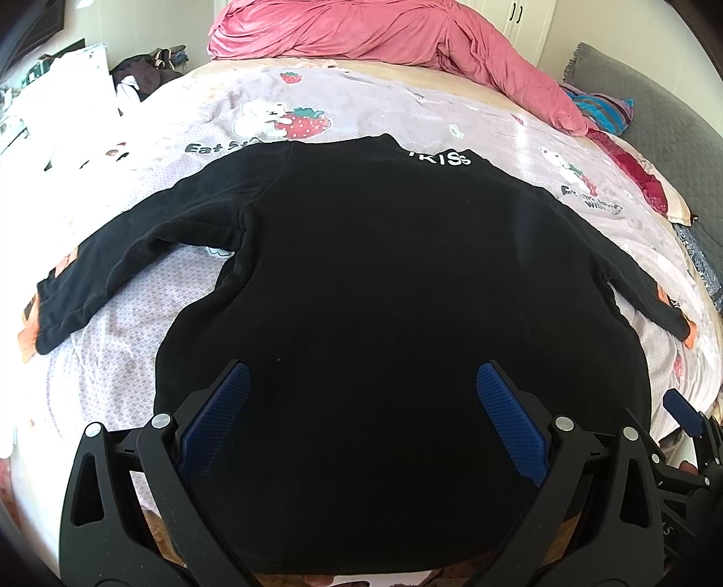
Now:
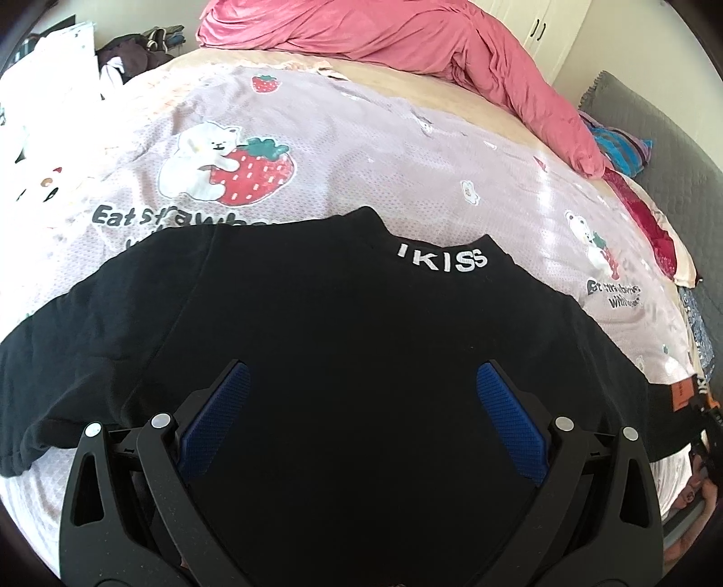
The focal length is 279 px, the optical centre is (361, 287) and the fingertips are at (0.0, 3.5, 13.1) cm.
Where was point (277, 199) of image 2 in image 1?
[324, 135]
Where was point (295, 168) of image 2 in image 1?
[331, 121]
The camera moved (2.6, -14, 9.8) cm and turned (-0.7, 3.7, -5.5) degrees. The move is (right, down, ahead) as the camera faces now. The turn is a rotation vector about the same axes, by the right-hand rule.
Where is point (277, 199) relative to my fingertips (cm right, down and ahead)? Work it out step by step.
Match in image 1: (324, 135)
Lens distortion: too large to triangulate
Depth ≈ 24.1 cm
Right of the camera ≈ -7.7 cm
Down from the camera ≈ -8.2 cm
Offset = (right, down, depth) - fingertips = (-7.7, -8.2, 24.1) - (0.0, 3.5, 13.1) = (-7.7, -11.7, 11.0) cm
Would the fingertips close on that exact spot? no
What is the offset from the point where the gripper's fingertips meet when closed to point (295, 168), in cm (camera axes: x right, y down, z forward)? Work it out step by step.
Match in image 1: (331, 121)
Lens distortion: too large to triangulate
Depth ≈ 27.0 cm
Right of the camera ≈ -7.0 cm
Down from the camera ≈ -12.7 cm
Offset = (right, down, depth) - fingertips = (-7.0, -12.7, 27.0) - (0.0, 3.5, 13.1) = (-7.0, -16.2, 13.9) cm
Would the fingertips close on that exact spot? no
